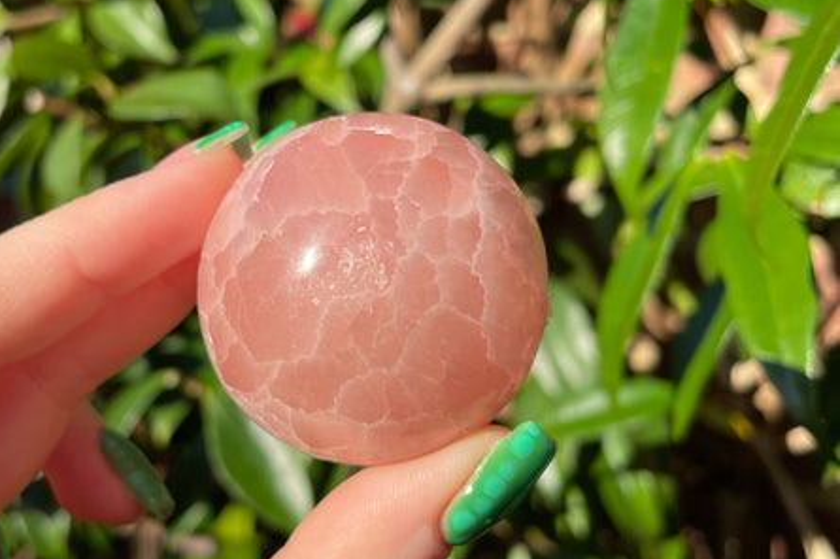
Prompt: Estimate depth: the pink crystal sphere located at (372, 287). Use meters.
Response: approx. 0.230 m

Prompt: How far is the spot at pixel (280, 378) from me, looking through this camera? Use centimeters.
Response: approx. 23.6 cm

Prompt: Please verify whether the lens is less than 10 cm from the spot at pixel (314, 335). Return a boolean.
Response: false

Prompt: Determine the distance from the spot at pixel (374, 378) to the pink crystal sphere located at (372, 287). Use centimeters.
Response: approx. 1.4 cm

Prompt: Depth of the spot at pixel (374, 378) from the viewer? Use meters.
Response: approx. 0.230 m

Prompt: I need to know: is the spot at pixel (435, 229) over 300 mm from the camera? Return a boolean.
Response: false

